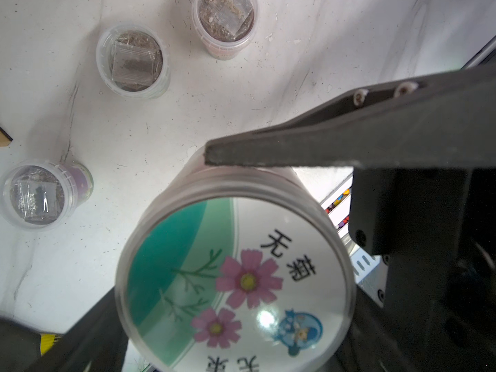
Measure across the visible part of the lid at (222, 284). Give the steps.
Real size ~ 7.7 cm
Edge pixels: (117, 284), (348, 284)
Size in pixels = 348 - 117 = 231 px
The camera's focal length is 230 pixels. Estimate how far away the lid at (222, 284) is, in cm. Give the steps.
Depth = focal length * real size / size in pixels = 230 * 7.7 / 231 = 7.7 cm
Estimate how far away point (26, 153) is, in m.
0.286
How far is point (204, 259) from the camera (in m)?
0.074
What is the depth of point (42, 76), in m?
0.280
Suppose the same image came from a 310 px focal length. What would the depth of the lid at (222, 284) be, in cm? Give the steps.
Depth = focal length * real size / size in pixels = 310 * 7.7 / 231 = 10.3 cm
